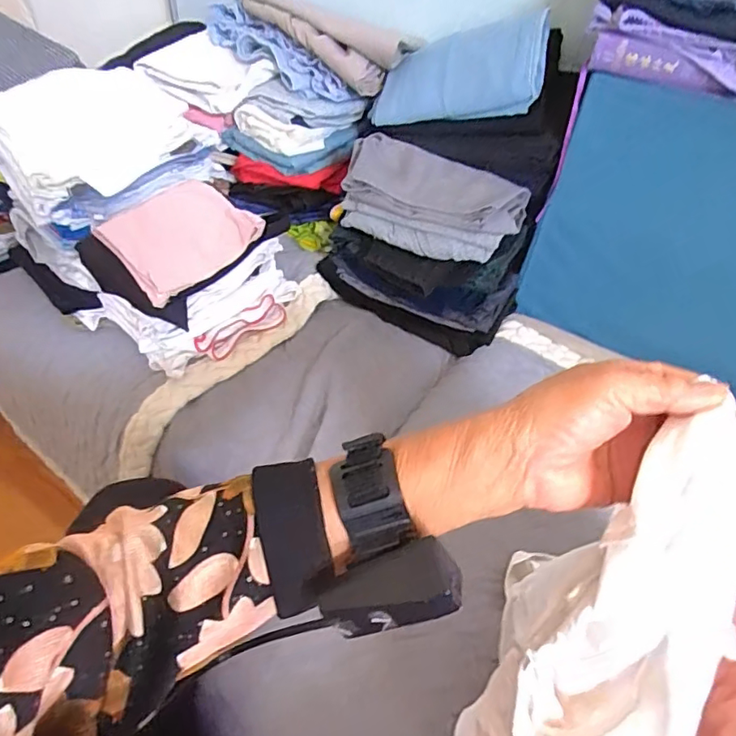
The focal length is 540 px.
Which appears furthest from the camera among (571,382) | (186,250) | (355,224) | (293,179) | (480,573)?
(293,179)

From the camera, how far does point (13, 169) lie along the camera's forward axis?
72.8cm

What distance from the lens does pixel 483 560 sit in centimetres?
55.4

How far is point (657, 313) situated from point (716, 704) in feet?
2.04

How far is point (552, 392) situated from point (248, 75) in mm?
880

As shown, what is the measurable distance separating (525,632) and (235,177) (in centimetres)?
87.5

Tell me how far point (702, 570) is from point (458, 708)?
0.27m

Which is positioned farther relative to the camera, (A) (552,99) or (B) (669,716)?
(A) (552,99)

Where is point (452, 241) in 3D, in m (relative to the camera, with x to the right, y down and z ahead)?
(0.109, -0.162, 0.700)

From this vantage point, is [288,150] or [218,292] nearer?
[218,292]

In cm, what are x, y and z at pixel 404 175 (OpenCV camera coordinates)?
(5.0, -26.1, 73.7)

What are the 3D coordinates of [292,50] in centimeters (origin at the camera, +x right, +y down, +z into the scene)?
(-12.3, -51.5, 88.1)

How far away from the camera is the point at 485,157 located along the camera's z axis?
30.92 inches

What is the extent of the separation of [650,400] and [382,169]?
55.8 cm

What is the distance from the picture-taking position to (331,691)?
0.47m

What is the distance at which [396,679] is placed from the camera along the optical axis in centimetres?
46.7

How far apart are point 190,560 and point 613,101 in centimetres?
71.1

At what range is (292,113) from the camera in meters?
0.86

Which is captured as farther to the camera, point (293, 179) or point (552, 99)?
point (293, 179)

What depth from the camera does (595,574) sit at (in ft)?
0.94

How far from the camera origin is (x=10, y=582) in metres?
0.24

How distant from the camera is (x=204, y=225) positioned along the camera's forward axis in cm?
70.5

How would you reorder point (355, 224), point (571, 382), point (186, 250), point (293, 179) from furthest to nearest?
1. point (293, 179)
2. point (355, 224)
3. point (186, 250)
4. point (571, 382)
